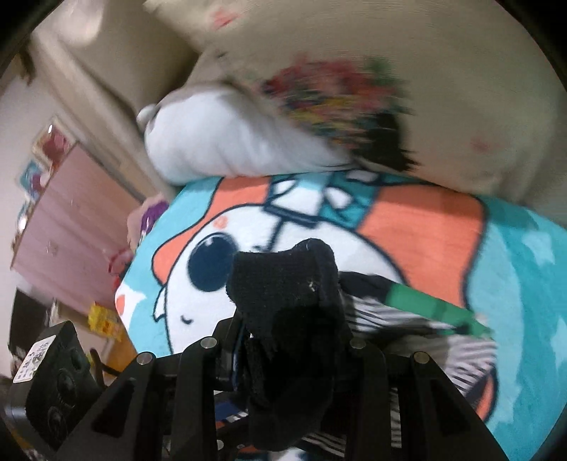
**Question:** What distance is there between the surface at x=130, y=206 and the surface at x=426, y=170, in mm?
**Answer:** 1929 mm

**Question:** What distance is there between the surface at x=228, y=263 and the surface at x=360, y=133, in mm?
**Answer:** 219 mm

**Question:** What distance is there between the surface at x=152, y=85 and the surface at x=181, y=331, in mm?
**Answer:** 421 mm

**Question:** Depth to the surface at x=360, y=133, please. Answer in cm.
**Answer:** 16.5 cm

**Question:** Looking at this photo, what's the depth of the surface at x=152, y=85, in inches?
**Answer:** 10.6 in

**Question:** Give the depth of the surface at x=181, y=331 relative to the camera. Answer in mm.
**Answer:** 254 mm

